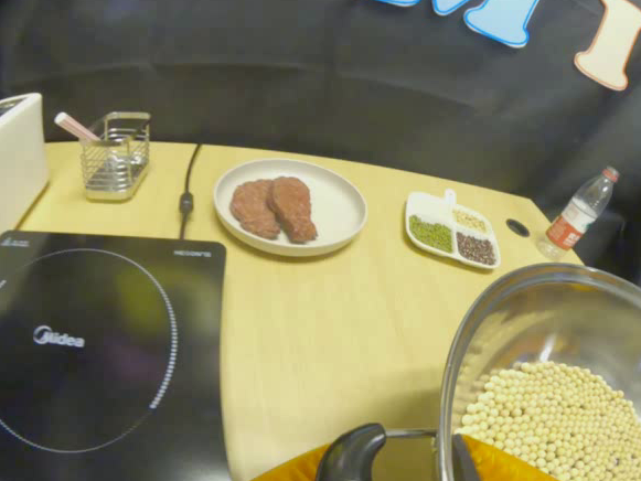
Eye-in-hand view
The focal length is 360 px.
(1) the plate seen at (338, 204) or the wooden table seen at (327, 331) nearer to camera
[1] the plate [2] the wooden table
Solution: [2]
(2) Depth estimate for the steel pot seen at (593, 343), please.
[1] 31.6 centimetres [2] 22.0 centimetres
Solution: [2]
(3) Please estimate how far the steel pot seen at (593, 343) lies from the wooden table seen at (327, 331).
[1] 49.4 centimetres [2] 27.3 centimetres
Solution: [2]
